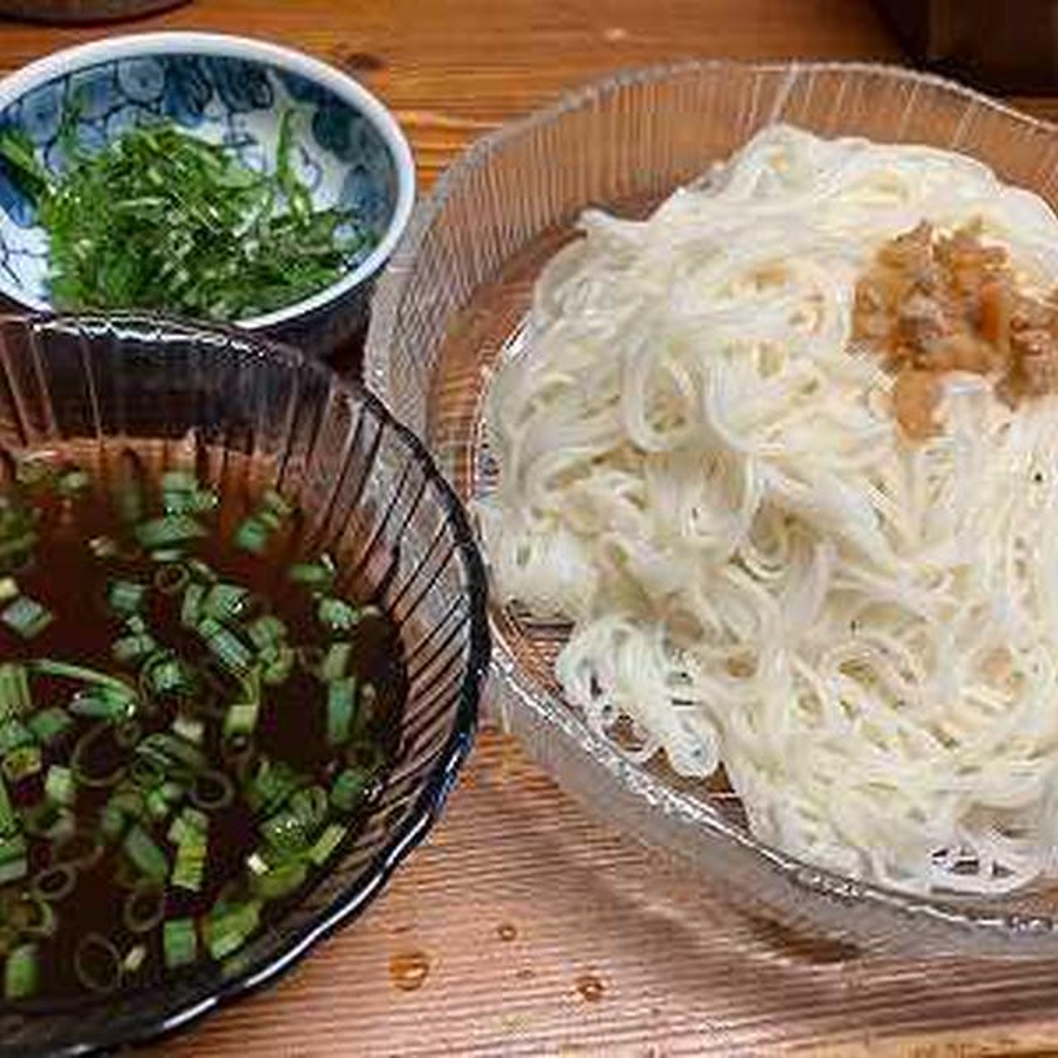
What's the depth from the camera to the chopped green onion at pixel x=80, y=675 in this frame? ~531 millimetres
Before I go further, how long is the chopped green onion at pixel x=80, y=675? ~21 millimetres
